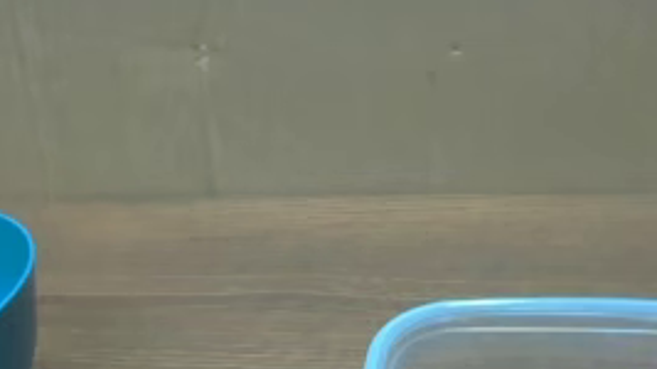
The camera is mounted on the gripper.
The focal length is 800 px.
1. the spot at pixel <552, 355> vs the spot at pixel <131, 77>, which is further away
The spot at pixel <131, 77>.
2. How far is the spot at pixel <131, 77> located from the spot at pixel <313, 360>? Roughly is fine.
12 inches.
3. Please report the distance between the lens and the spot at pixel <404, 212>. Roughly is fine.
24 inches.
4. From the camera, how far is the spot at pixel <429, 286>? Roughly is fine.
20 inches.
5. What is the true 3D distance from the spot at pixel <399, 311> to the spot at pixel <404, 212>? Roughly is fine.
5 inches.
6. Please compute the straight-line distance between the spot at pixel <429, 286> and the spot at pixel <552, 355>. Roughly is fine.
6 inches.
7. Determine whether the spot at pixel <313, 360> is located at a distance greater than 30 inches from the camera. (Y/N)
N.
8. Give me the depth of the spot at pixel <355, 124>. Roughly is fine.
25 inches.
